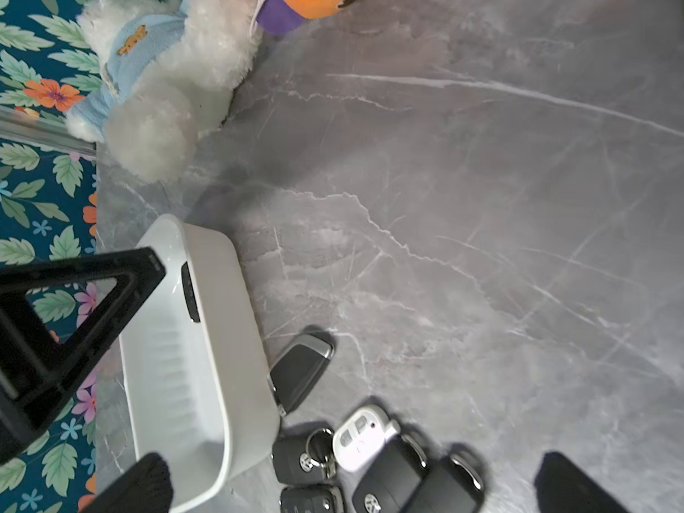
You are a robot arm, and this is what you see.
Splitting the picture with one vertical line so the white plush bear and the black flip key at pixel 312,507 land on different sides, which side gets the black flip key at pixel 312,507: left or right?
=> right
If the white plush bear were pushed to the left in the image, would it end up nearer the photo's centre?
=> no
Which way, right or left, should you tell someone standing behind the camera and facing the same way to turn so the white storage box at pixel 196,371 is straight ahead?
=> left
